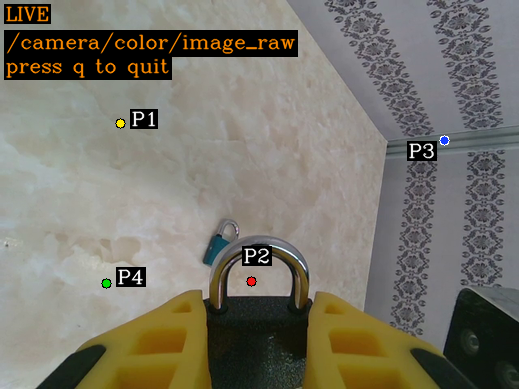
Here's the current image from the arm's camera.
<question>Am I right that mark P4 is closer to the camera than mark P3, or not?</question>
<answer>yes</answer>
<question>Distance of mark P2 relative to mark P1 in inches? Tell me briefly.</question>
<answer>Around 10.1 in.</answer>
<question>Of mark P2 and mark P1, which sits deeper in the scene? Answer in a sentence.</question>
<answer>Mark P2 is further.</answer>
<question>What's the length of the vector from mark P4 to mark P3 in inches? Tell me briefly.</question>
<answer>roughly 31.5 in</answer>
